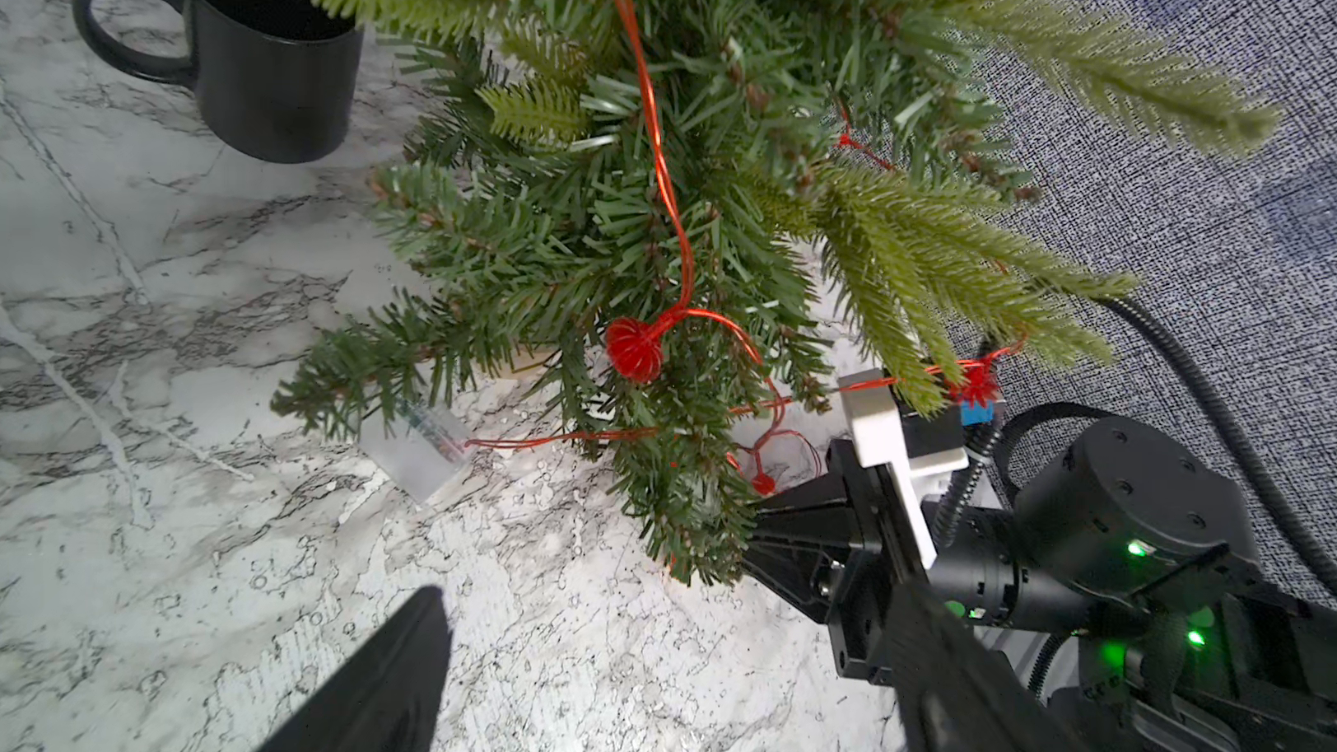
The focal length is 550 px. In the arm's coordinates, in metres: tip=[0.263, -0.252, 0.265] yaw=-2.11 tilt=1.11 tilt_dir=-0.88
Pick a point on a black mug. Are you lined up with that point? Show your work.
Black mug: at (265, 69)
Going straight down, the gripper lands at: (378, 637)
Gap right in the picture ≈ -0.123 m
Gap up in the picture ≈ 0.232 m
Picture right, in the arm's axes = (cos(yaw), sin(yaw)) = (cos(-2.11), sin(-2.11)) = (-0.513, -0.858)
Picture up, in the arm's axes = (-sin(yaw), cos(yaw)) = (0.858, -0.513)
Move = gap right × picture right + gap up × picture up = -0.123 × (-0.513, -0.858) + 0.232 × (0.858, -0.513) = (0.262, -0.013) m
New position = tip + move = (0.263, -0.252) + (0.262, -0.013) = (0.525, -0.265) m
Distance to move = √(0.262² + (-0.013)²) = 0.262 m
Lined up (within 0.02 m)? 0.262 ≥ 0.02, so no
